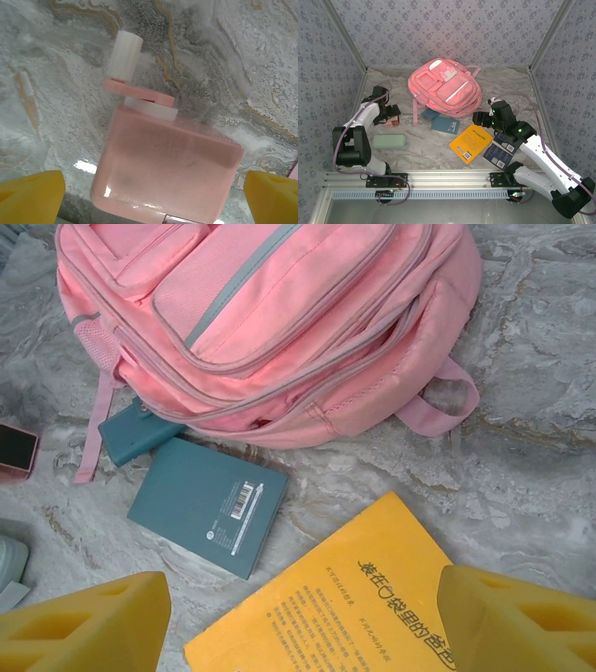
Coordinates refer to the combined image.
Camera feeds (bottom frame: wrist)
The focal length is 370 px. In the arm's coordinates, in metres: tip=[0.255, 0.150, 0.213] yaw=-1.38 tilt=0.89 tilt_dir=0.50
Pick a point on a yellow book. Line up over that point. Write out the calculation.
Yellow book: at (372, 607)
Spot straight below the gripper: (396, 591)
Error right in the image ≈ -0.017 m
Error up in the image ≈ -0.010 m
Image right, in the arm's axes = (cos(yaw), sin(yaw)) = (cos(-1.38), sin(-1.38)) = (0.190, -0.982)
Image up, in the arm's axes = (-sin(yaw), cos(yaw)) = (0.982, 0.190)
Move = error right * image right + error up * image up = -0.017 * (0.190, -0.982) + (-0.010) * (0.982, 0.190) = (-0.013, 0.015) m
New position = tip + move = (0.255, 0.150) + (-0.013, 0.015) = (0.242, 0.165) m
Distance to move = sqrt((-0.013)^2 + 0.015^2) = 0.01985 m
Lined up before the move (within 0.02 m)? 0.01985 < 0.02, so yes
